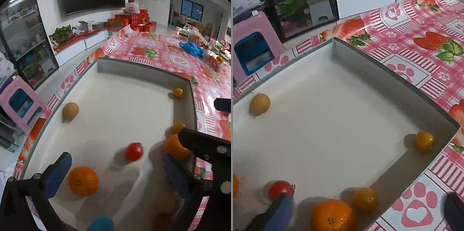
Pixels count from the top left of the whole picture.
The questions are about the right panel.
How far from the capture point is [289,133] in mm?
217

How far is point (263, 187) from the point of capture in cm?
18.1

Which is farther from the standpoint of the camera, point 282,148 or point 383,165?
point 282,148

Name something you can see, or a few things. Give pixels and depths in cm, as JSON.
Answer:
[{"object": "tray", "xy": [397, 84], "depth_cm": 21.4}, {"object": "small yellow-orange fruit", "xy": [365, 199], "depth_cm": 14.8}, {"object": "dull tan fruit", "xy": [259, 103], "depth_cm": 22.7}]

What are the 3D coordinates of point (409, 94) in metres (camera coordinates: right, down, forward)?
(0.067, -0.025, 0.205)

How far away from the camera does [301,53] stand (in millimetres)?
275

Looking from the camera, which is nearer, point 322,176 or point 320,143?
point 322,176

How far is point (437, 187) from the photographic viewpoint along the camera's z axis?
0.165 m

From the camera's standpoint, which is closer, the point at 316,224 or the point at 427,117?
the point at 316,224

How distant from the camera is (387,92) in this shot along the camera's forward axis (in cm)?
23.0

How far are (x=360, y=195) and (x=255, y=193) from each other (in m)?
0.116

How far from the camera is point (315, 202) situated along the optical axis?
16.8 cm

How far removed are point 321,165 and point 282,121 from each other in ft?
0.264

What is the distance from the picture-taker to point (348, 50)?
0.256 m

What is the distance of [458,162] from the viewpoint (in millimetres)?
176

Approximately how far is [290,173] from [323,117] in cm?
7.6

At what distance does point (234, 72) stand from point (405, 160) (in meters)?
1.060

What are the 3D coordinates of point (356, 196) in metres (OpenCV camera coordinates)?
(0.006, 0.069, 0.153)
